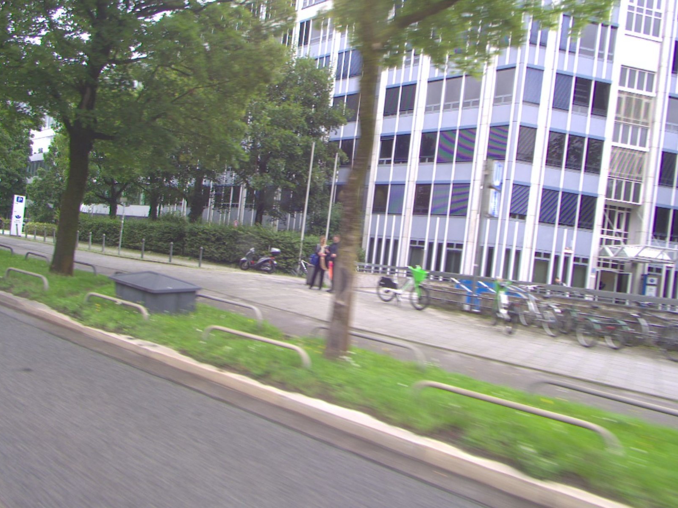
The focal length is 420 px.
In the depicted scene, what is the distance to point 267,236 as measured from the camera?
851 inches

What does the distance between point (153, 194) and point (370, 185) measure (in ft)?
56.0

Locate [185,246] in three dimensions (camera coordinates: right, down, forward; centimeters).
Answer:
(-993, -45, 2704)

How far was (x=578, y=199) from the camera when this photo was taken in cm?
2365

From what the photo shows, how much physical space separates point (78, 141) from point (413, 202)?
19576 mm

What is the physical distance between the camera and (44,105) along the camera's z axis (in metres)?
9.26

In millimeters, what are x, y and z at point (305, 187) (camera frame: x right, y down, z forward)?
(-1928, -3682, 24243)

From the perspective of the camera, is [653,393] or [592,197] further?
[592,197]

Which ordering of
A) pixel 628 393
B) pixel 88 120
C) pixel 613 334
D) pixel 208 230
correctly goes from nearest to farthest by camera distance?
pixel 628 393 → pixel 613 334 → pixel 88 120 → pixel 208 230

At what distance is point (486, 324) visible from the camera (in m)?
10.2

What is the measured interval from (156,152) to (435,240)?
18.1 meters

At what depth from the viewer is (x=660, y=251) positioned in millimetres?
22873

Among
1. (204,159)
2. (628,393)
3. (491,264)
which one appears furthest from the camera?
(491,264)

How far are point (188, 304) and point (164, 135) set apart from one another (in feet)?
14.6

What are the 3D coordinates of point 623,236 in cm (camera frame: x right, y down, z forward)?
(1728, -103, 2554)

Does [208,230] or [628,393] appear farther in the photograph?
[208,230]

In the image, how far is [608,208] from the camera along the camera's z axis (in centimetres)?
2538

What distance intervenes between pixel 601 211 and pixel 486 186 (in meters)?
16.1

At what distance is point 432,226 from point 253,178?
10969 mm

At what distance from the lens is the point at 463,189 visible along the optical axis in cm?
2448

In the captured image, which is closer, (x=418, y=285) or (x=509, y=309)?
(x=509, y=309)

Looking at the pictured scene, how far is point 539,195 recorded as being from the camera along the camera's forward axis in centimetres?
2331

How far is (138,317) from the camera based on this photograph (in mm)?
6855
